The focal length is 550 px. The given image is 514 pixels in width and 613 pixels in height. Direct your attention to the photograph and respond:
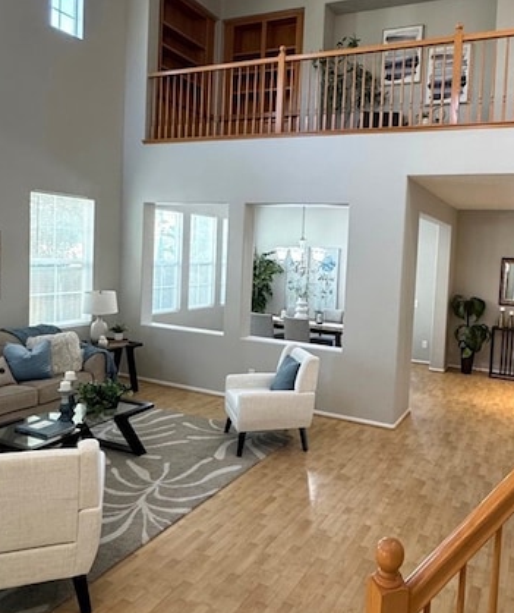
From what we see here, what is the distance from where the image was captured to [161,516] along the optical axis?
3702 mm

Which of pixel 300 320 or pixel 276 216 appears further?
pixel 276 216

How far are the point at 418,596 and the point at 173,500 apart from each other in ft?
9.75

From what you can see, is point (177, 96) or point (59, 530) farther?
point (177, 96)

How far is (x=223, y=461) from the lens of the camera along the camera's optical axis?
4681 millimetres

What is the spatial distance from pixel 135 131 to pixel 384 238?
12.3 feet

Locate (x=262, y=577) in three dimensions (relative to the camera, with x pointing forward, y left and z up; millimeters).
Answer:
(2992, -39, -1510)

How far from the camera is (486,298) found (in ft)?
28.4

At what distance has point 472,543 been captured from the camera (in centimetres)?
128

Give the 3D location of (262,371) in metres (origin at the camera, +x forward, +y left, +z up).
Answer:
(6.58, -0.09, -0.80)

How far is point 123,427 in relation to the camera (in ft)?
15.7

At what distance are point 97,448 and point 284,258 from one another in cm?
778

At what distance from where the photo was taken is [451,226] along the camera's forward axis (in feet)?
27.9

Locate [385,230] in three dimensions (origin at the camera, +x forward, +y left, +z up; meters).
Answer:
(5.68, -1.35, 0.77)

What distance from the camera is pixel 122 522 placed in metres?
3.61

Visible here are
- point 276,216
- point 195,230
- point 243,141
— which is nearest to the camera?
point 243,141

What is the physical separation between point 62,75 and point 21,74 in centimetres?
56

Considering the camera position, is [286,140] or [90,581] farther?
[286,140]

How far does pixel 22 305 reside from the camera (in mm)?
6348

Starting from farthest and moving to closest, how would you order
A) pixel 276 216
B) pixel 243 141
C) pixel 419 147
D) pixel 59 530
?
pixel 276 216, pixel 243 141, pixel 419 147, pixel 59 530

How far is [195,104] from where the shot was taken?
7.70 meters

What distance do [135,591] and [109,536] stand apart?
2.07 ft

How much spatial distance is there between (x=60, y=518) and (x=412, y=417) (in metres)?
4.49
